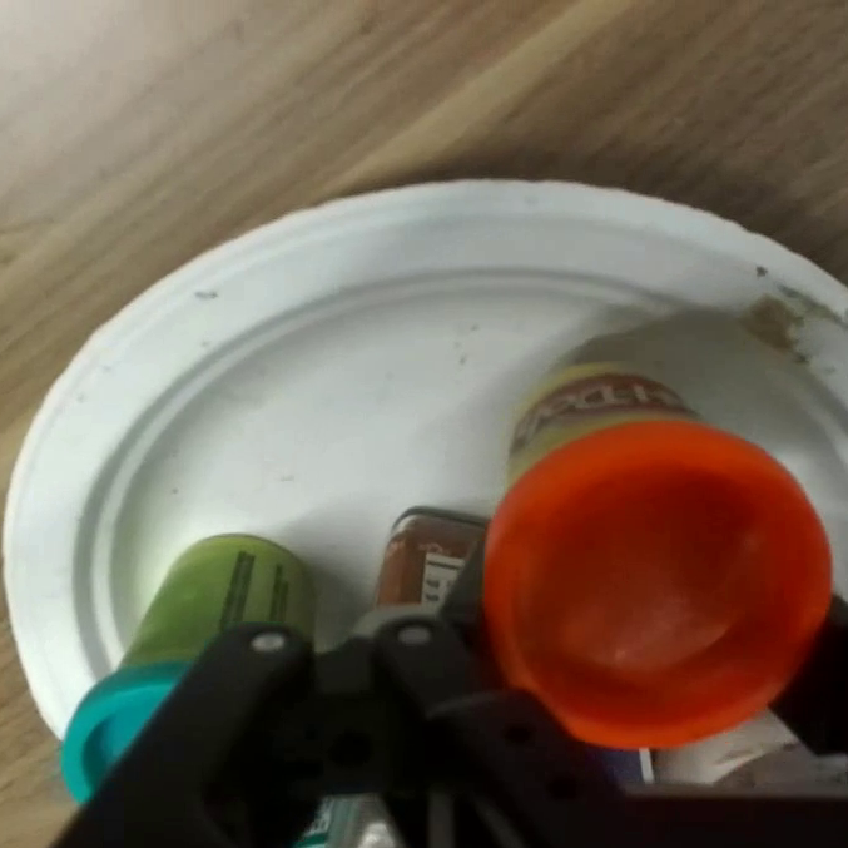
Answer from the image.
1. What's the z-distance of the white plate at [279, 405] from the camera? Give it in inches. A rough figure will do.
8 in.
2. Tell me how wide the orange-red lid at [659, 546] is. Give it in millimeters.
52 mm.
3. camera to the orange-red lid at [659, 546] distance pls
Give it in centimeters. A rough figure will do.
14 cm.
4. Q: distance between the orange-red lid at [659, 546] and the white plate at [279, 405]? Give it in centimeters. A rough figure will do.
9 cm.
